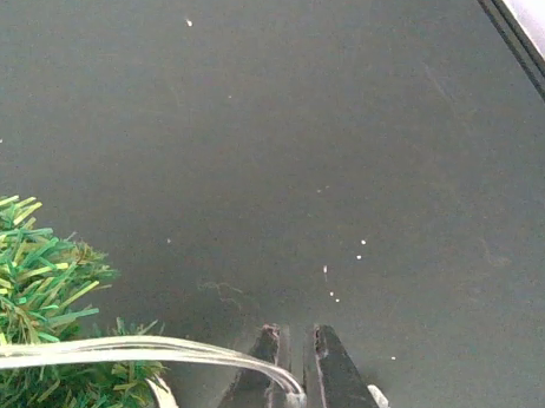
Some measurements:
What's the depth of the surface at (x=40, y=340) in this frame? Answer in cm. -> Maybe 15.9 cm.
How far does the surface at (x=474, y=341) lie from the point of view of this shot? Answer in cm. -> 35.6 cm, roughly.
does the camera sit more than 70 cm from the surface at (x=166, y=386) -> No.
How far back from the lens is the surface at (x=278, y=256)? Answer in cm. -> 39.3 cm.
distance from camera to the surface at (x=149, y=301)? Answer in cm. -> It's about 38.5 cm away.
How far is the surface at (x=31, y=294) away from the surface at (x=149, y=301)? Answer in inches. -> Around 9.0 in, point to point.
